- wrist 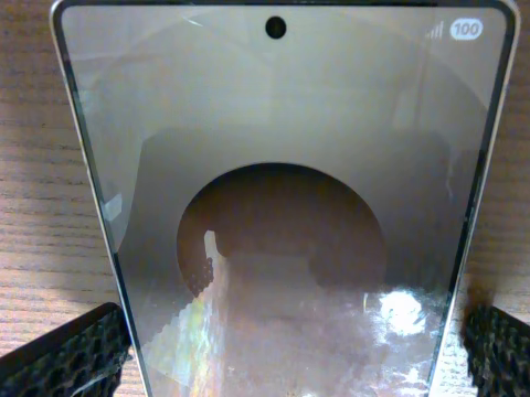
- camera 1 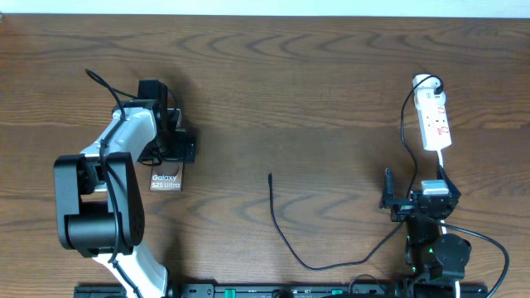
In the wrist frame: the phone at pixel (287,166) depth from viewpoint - 2.8in
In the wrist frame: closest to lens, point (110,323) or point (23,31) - Point (23,31)
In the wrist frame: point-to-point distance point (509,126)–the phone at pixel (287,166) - 1.8in
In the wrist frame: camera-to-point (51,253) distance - 3.8in
